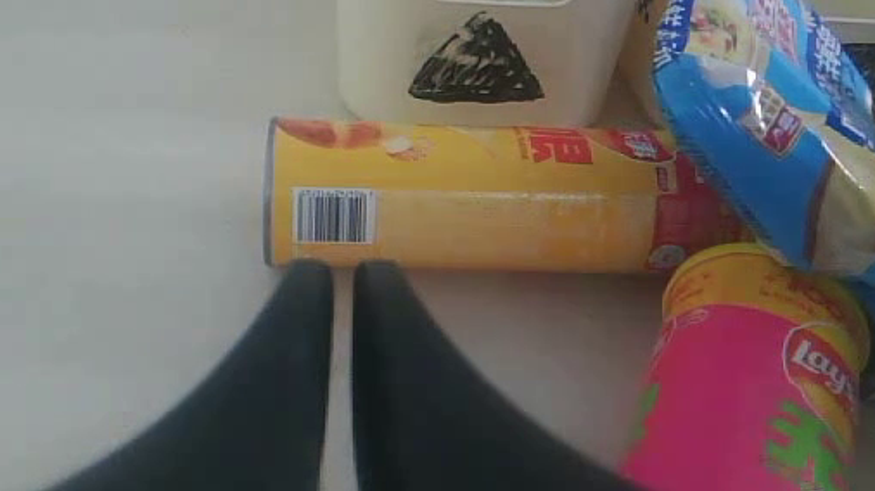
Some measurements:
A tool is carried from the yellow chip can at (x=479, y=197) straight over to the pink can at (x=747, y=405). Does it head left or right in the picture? right
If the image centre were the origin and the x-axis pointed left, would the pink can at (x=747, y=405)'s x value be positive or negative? negative
